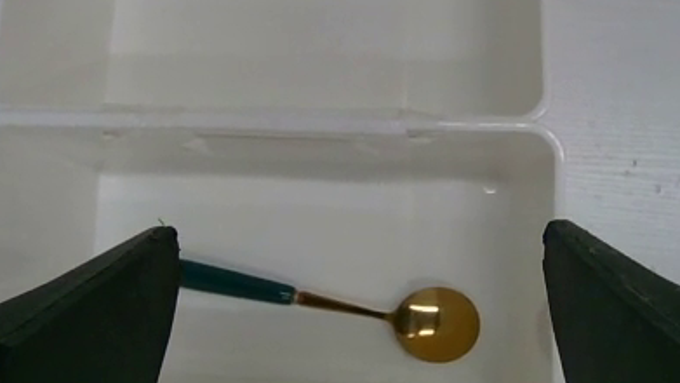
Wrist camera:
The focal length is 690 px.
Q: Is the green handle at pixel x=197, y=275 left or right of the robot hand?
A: Left.
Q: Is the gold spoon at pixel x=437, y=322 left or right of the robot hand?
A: Right.
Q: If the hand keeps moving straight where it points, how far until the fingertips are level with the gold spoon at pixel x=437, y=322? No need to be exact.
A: About 8 cm.
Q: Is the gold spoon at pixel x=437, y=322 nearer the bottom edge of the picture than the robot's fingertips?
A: Yes.
